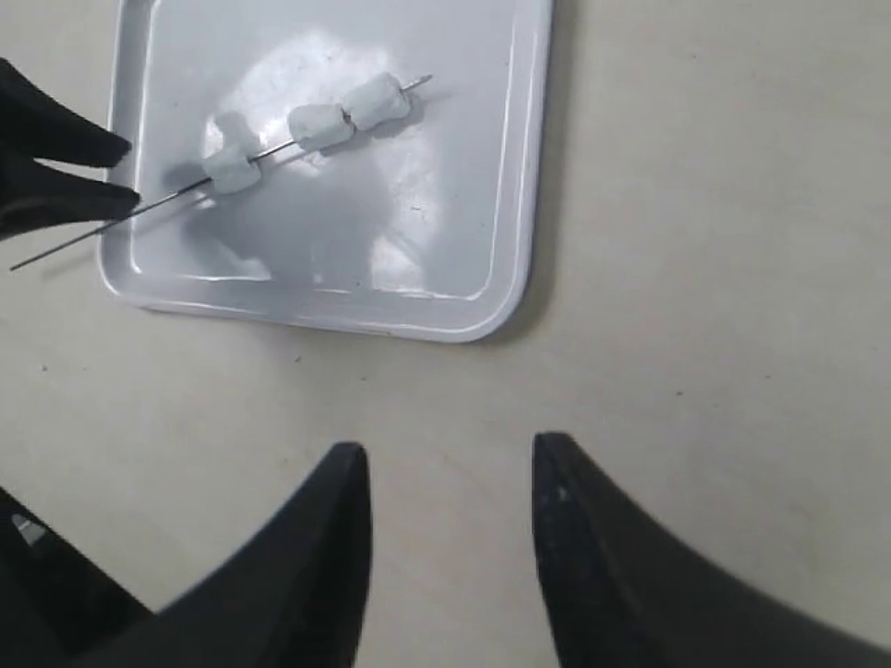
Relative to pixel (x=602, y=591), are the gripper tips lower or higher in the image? Higher.
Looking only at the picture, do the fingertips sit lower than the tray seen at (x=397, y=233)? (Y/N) Y.
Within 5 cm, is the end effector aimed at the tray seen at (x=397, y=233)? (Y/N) Y.
